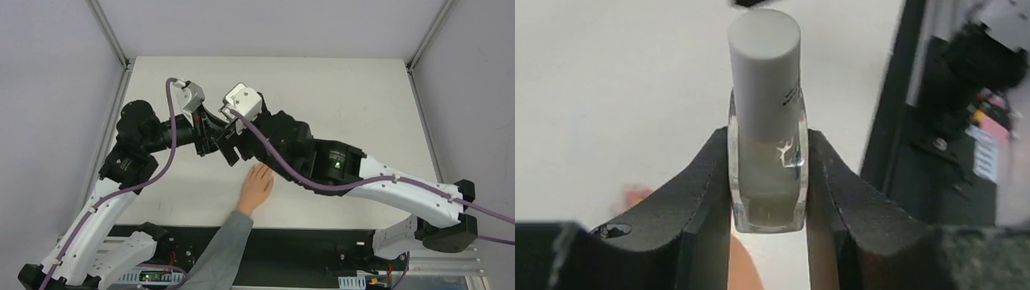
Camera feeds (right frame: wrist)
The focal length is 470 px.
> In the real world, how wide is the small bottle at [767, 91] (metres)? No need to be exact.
0.02 m.
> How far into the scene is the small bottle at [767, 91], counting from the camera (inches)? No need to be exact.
4 in.
